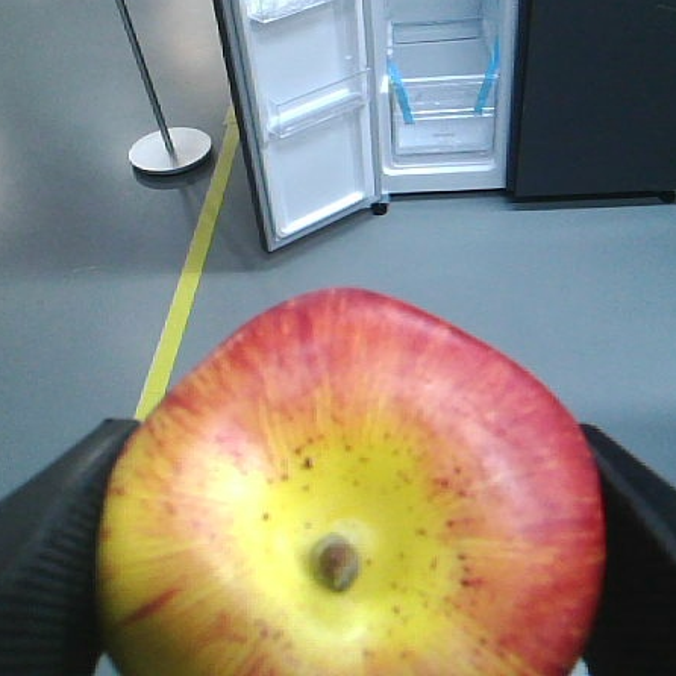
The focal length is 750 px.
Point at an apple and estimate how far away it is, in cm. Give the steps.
Location: (353, 463)
Opposite edges: (109, 482), (599, 482)
Size in pixels = 599 - 109 = 490 px
Actual size ≈ 6.2 cm
Depth = focal length · actual size / size in pixels = 750 · 6.2 / 490 = 9.5 cm
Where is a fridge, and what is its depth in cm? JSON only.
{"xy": [438, 70], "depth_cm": 221.3}
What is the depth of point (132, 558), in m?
0.09
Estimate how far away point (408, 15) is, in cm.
229.9
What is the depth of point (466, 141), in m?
2.15
